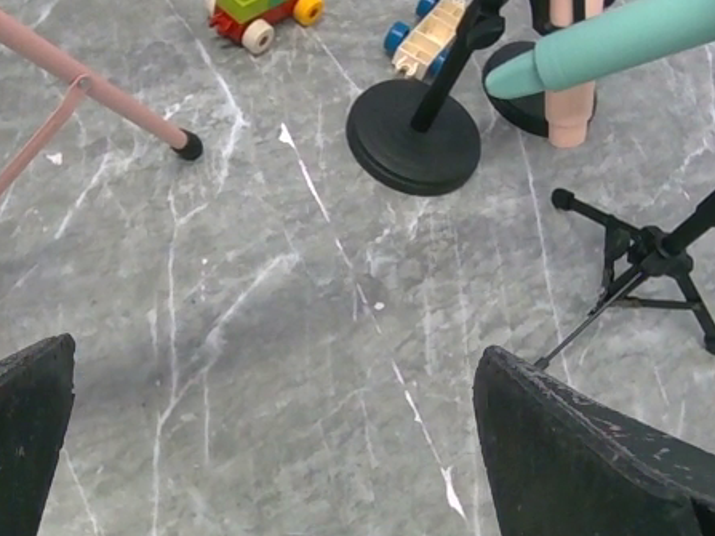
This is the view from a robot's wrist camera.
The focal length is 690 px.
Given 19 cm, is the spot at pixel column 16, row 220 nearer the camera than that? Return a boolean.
false
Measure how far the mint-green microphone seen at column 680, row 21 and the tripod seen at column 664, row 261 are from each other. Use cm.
19.2
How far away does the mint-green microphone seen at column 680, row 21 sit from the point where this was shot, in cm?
32.9
